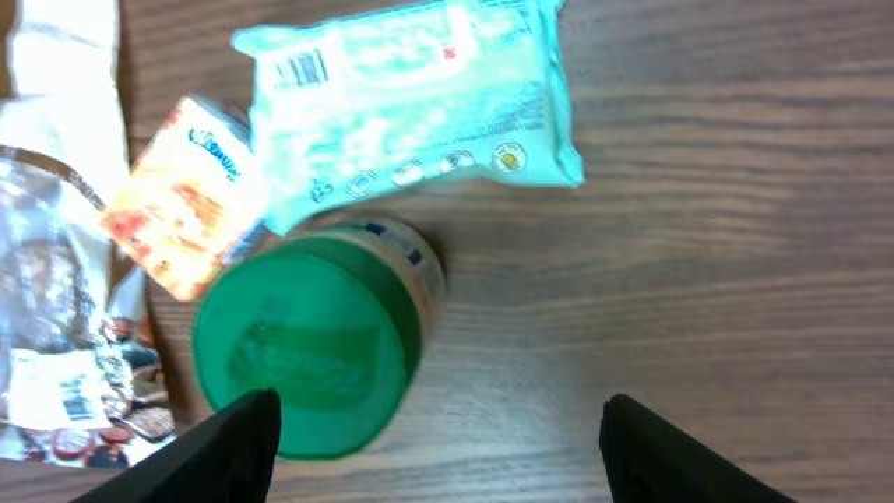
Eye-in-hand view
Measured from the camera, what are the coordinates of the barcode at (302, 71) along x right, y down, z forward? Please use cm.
(-5.3, -6.7, 17.1)
